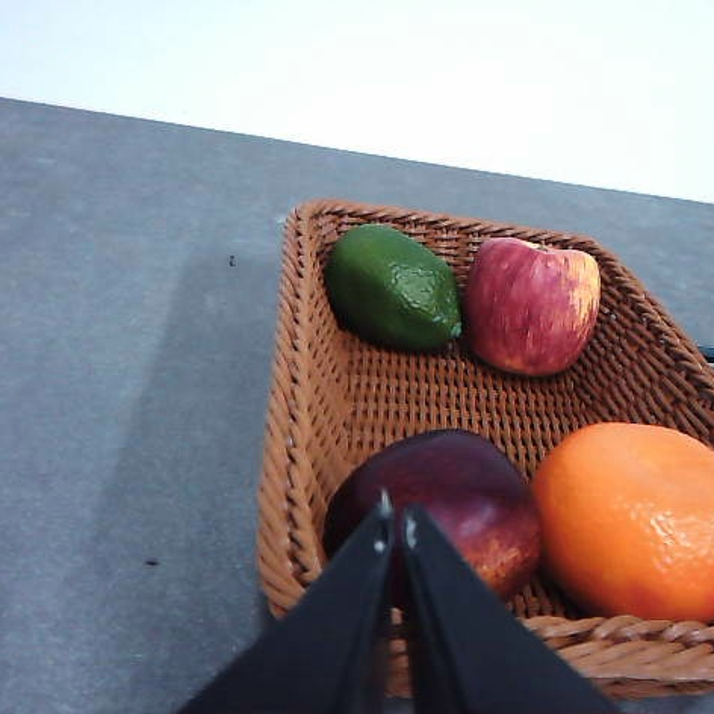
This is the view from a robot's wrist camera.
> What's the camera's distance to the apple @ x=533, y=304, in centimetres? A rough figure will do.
Approximately 34 centimetres.
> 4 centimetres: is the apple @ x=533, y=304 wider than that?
Yes
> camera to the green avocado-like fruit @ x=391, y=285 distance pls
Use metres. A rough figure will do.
Around 0.35 metres.
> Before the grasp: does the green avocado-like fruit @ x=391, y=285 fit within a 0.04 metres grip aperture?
No
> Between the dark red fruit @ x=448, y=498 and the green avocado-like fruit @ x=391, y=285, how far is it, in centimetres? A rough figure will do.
~17 centimetres
